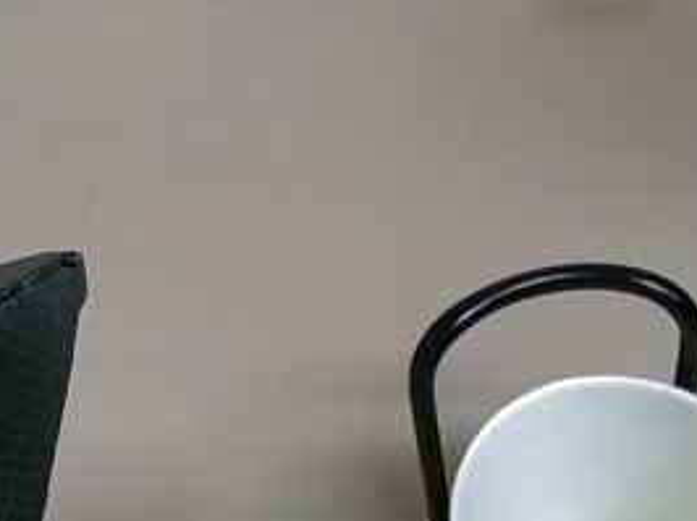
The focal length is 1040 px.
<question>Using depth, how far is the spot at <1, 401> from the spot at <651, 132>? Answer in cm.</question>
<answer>38.5 centimetres</answer>
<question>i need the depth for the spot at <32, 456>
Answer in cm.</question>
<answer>8.8 centimetres</answer>
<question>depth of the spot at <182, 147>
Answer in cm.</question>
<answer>46.3 centimetres</answer>
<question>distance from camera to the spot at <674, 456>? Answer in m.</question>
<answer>0.245 metres</answer>
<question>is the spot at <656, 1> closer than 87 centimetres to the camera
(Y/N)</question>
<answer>Y</answer>
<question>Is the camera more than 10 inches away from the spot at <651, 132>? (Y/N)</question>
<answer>Y</answer>
